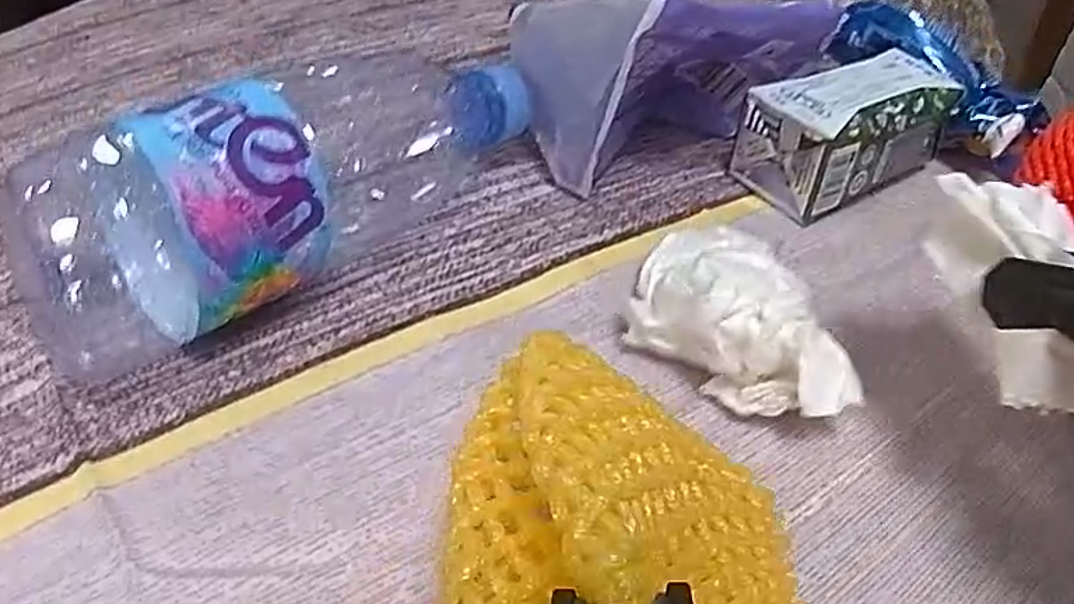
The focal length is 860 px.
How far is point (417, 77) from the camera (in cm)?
28.4
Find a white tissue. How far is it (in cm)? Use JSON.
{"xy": [716, 298], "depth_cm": 25.4}
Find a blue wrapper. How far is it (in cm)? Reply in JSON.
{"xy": [996, 115], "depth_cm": 38.4}
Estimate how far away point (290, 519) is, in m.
0.210
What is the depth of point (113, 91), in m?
0.347
